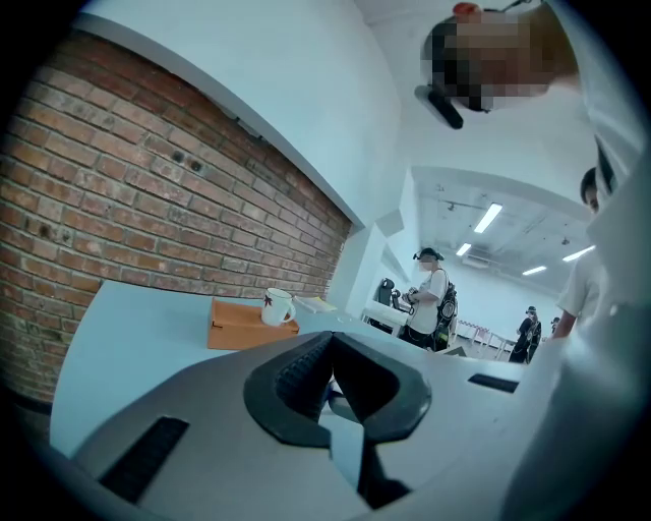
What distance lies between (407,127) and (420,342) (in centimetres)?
211.4

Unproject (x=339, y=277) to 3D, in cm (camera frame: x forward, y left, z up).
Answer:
(117.2, -9.5, -14.0)

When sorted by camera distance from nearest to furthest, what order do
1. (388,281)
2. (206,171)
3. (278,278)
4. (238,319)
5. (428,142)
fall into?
(238,319), (206,171), (278,278), (428,142), (388,281)

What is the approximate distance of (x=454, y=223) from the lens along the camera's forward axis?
9.714 ft

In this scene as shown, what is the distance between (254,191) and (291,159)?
0.692ft

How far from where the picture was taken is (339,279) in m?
1.168

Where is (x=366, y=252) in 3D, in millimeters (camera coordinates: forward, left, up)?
(1150, -304, 47)

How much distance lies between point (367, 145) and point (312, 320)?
1.126 metres

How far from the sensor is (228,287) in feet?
1.890

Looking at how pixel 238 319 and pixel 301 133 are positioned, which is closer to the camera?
pixel 238 319

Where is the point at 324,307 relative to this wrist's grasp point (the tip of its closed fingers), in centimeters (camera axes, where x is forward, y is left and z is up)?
(81.8, 1.9, -24.9)

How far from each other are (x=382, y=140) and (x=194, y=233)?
54.62 inches

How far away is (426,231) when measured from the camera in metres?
3.928

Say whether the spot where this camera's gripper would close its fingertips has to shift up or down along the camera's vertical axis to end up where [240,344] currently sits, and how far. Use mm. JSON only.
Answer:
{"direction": "down", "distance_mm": 157}

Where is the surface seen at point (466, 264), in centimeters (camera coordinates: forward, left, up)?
(392.0, -444.5, -16.0)

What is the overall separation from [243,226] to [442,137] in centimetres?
174.2

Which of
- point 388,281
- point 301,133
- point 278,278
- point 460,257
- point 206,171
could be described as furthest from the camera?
point 460,257

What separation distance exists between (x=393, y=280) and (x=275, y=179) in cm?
299.1

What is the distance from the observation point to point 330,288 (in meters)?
1.187

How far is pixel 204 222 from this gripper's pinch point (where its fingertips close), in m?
0.583

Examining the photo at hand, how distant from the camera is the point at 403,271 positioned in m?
2.909

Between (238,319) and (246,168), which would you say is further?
(246,168)

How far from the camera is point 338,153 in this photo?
693mm

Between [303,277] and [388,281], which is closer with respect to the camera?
[303,277]

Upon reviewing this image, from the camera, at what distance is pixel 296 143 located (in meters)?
0.505

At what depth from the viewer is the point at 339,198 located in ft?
2.749

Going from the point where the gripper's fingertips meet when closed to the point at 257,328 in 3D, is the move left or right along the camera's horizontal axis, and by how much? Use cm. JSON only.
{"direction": "left", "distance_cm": 17.9}
